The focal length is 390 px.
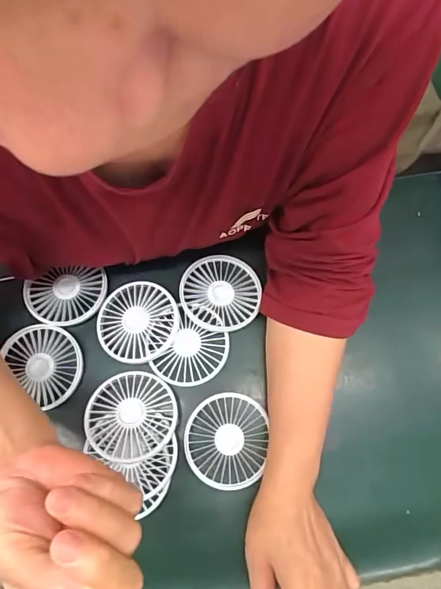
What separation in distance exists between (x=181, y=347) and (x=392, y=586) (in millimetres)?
295

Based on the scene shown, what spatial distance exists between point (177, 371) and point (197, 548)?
16.3 cm

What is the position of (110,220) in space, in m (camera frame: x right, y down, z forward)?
(-0.085, -0.057, 0.302)

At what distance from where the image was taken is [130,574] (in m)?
0.204

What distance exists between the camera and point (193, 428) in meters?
0.395

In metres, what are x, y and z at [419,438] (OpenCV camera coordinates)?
(0.237, 0.172, 0.468)

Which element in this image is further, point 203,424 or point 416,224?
point 416,224

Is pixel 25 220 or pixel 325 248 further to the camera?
pixel 325 248

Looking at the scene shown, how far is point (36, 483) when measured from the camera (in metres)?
0.241

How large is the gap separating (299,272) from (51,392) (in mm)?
281

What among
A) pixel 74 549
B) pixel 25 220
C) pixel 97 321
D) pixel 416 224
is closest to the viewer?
pixel 74 549

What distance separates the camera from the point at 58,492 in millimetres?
206

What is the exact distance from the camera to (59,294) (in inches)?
17.09

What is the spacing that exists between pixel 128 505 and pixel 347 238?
0.263 metres

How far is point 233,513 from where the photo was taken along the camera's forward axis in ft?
1.234

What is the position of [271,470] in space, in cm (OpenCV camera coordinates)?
(4.7, 16.1, 36.0)

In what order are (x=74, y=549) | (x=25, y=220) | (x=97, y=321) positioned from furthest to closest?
(x=97, y=321)
(x=25, y=220)
(x=74, y=549)

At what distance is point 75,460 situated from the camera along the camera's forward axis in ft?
0.849

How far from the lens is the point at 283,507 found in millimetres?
339

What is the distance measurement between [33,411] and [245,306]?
227 mm

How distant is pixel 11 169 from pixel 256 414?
1.019 ft

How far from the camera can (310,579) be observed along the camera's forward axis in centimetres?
31.7

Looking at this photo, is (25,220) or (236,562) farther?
(236,562)
